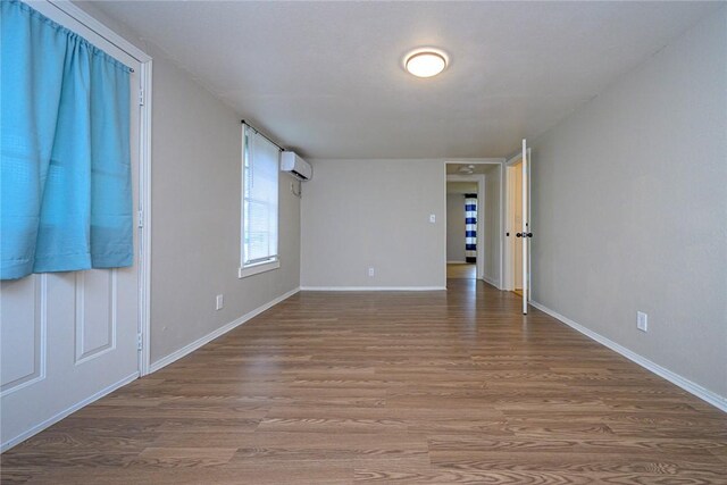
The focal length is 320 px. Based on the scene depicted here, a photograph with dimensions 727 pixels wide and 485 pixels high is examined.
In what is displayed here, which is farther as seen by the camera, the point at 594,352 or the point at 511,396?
the point at 594,352

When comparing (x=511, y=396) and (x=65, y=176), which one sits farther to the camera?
(x=511, y=396)

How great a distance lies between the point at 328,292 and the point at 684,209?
413 cm

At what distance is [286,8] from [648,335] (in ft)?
9.90

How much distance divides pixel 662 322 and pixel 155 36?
363 cm

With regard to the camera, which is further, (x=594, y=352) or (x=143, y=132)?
(x=594, y=352)

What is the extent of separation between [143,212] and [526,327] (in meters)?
3.28

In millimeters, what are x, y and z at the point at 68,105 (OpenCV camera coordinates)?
(-1368, -638, 1483)

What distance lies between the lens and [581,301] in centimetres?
297

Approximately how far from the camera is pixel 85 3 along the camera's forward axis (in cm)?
163

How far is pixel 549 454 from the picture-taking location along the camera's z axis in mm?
1283

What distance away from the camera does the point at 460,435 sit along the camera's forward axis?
55.7 inches

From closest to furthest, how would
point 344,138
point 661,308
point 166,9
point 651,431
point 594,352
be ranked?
point 651,431, point 166,9, point 661,308, point 594,352, point 344,138

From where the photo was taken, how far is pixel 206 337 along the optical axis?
2.64 meters

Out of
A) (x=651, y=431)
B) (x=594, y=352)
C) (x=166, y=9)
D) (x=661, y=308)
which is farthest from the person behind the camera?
(x=594, y=352)

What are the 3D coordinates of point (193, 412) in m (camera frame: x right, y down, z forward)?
(-0.85, 0.85, 1.60)

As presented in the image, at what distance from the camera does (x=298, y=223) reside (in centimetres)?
513

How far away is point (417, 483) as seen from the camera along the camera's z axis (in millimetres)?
1146

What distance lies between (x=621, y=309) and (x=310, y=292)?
384 centimetres

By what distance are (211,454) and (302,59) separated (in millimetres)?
2307

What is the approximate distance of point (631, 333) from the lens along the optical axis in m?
2.31

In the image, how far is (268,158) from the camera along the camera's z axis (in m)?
3.89

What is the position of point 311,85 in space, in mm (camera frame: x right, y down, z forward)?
(-418, -1267, 2582)
